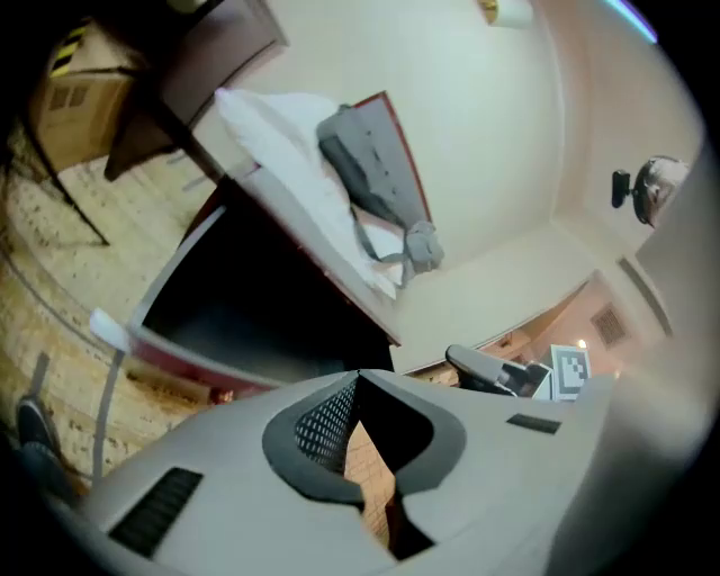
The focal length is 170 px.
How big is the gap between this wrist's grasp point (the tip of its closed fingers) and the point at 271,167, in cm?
40.7

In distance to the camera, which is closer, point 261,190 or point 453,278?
point 261,190

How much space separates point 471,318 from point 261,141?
4.824 feet

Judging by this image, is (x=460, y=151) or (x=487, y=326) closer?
(x=460, y=151)

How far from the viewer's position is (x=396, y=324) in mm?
816

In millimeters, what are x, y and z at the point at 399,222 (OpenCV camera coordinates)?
(167, -230, 579)

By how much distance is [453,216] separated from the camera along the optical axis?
959mm

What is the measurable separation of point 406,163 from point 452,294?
3.399 ft

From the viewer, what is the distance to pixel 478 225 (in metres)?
1.03

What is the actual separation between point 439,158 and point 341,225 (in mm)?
688

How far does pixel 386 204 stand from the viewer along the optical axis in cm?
51.0

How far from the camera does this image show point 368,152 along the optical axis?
440mm

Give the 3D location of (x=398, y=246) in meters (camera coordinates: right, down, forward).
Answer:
(0.178, -0.154, 0.646)

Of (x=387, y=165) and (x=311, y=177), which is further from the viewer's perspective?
(x=387, y=165)

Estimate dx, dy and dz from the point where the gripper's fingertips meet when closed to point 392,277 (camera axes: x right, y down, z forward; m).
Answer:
(0.139, -0.087, 0.529)

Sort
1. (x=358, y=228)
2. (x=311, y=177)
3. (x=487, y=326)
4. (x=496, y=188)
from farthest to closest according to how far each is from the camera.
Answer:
(x=487, y=326), (x=496, y=188), (x=358, y=228), (x=311, y=177)

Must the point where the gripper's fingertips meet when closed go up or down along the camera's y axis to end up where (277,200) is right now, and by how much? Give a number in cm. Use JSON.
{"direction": "up", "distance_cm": 22.4}

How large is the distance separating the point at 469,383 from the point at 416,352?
3.781 feet

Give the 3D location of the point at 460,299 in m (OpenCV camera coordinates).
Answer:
(0.850, 0.109, 1.221)

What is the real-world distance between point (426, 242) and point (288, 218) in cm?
64.9

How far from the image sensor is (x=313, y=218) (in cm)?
40.0

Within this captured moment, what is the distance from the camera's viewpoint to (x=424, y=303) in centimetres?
137.2

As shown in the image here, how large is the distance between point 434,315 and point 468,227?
27.85 inches

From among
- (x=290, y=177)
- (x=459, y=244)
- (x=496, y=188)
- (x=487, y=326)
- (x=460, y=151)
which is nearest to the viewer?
(x=290, y=177)

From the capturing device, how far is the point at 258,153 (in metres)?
0.28

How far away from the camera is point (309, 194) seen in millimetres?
387

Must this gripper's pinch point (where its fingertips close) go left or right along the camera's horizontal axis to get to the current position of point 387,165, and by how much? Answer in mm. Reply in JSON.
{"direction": "right", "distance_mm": 150}
